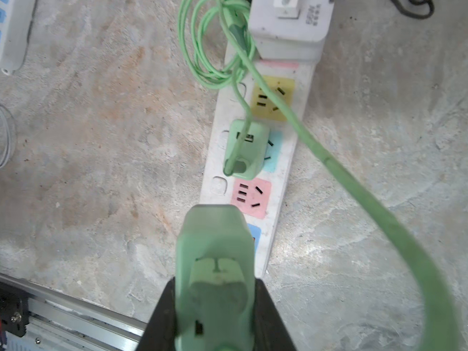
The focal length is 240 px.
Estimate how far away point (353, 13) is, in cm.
21.2
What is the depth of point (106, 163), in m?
0.322
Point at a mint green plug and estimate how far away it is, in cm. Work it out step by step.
Location: (206, 304)
Opposite edges: (175, 279), (254, 279)
Apparent span = 254 - 175 = 79 px
True span ≈ 2.3 cm
Depth = focal length * true span / apparent span = 240 * 2.3 / 79 = 7.0 cm
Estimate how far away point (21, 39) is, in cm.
34.3
